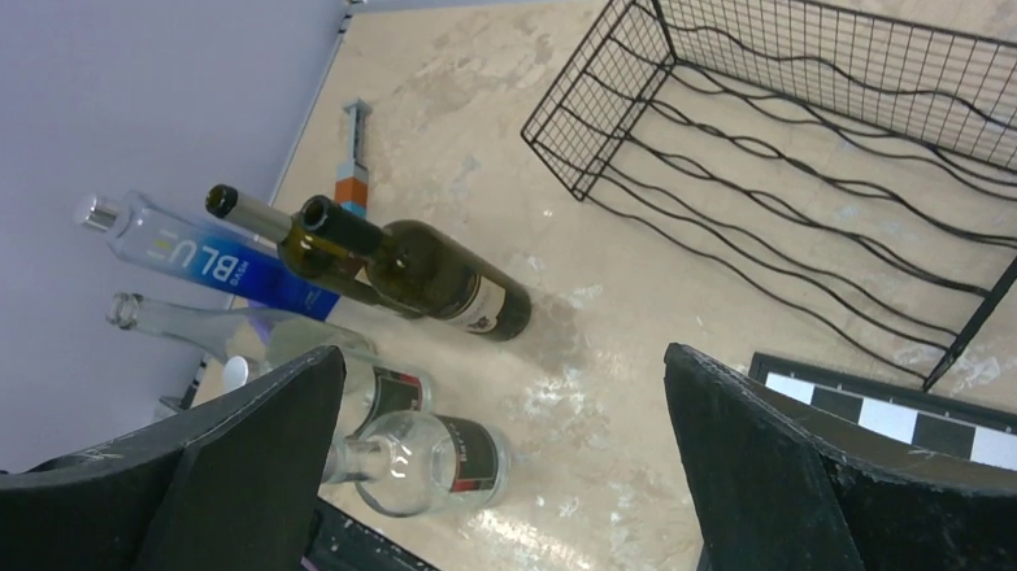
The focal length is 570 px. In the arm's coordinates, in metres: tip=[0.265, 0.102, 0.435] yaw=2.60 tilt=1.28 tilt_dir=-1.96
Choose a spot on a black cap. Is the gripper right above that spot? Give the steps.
Black cap: at (327, 222)
Spot straight below the gripper: (727, 493)
Gap right in the image ≈ -0.200 m
Gap up in the image ≈ 0.169 m
Image right, in the arm's axes = (cos(yaw), sin(yaw)) = (cos(2.60), sin(2.60)) = (-0.857, 0.516)
Image up, in the arm's axes = (-sin(yaw), cos(yaw)) = (-0.516, -0.857)
Move = gap right × image right + gap up × image up = -0.200 × (-0.857, 0.516) + 0.169 × (-0.516, -0.857) = (0.084, -0.248) m
New position = tip + move = (0.265, 0.102) + (0.084, -0.248) = (0.349, -0.146) m
Length of the move = √(0.084² + (-0.248)²) = 0.262 m
Lined up (within 0.02 m)? 0.262 ≥ 0.02, so no
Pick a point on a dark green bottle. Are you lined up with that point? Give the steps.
Dark green bottle: at (424, 271)
Spot straight below the gripper: (727, 493)
Gap right in the image ≈ -0.185 m
Gap up in the image ≈ 0.168 m
Image right, in the arm's axes = (cos(yaw), sin(yaw)) = (cos(2.60), sin(2.60)) = (-0.857, 0.516)
Image up, in the arm's axes = (-sin(yaw), cos(yaw)) = (-0.516, -0.857)
Move = gap right × image right + gap up × image up = -0.185 × (-0.857, 0.516) + 0.168 × (-0.516, -0.857) = (0.072, -0.239) m
New position = tip + move = (0.265, 0.102) + (0.072, -0.239) = (0.337, -0.137) m
Length of the move = √(0.072² + (-0.239)²) = 0.250 m
Lined up (within 0.02 m)? 0.250 ≥ 0.02, so no
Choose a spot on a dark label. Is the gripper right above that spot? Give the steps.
Dark label: at (477, 456)
Spot straight below the gripper: (727, 493)
Gap right in the image ≈ -0.205 m
Gap up in the image ≈ 0.036 m
Image right, in the arm's axes = (cos(yaw), sin(yaw)) = (cos(2.60), sin(2.60)) = (-0.857, 0.516)
Image up, in the arm's axes = (-sin(yaw), cos(yaw)) = (-0.516, -0.857)
Move = gap right × image right + gap up × image up = -0.205 × (-0.857, 0.516) + 0.036 × (-0.516, -0.857) = (0.157, -0.137) m
New position = tip + move = (0.265, 0.102) + (0.157, -0.137) = (0.422, -0.035) m
Length of the move = √(0.157² + (-0.137)²) = 0.208 m
Lined up (within 0.02 m)? 0.208 ≥ 0.02, so no
